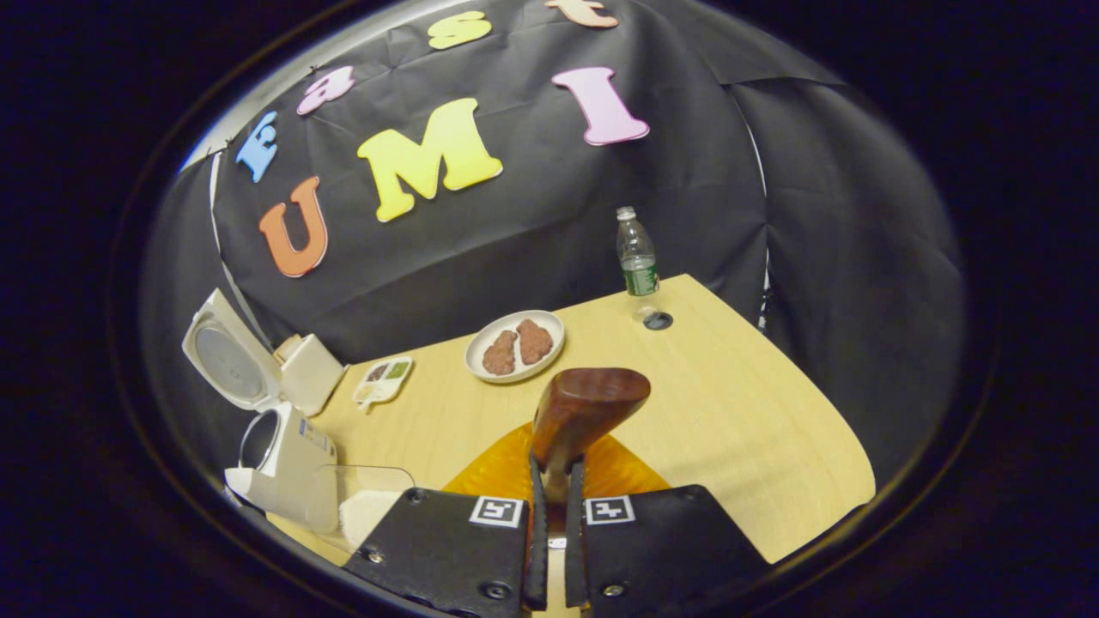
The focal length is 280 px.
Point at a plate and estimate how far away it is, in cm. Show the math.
Location: (543, 318)
Edge pixels: (466, 364), (563, 329)
Apparent span = √((563 - 466)² + (364 - 329)²) = 103 px
Actual span ≈ 20.1 cm
Distance = focal length × actual span / apparent span = 280 × 20.1 / 103 = 54.6 cm
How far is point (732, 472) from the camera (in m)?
0.195
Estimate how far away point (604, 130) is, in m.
0.523
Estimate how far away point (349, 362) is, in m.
0.729
